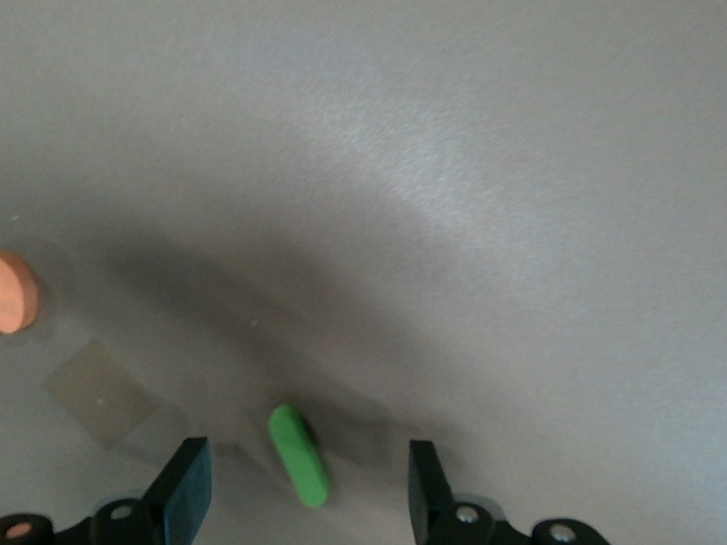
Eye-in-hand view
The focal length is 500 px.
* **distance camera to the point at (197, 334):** 15.2 centimeters
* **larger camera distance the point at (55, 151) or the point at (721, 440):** the point at (721, 440)
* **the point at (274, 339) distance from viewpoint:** 15.3 centimeters
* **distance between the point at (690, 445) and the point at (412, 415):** 9.4 centimeters
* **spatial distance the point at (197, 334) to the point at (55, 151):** 6.7 centimeters
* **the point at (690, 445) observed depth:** 16.8 centimeters
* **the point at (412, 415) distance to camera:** 16.0 centimeters
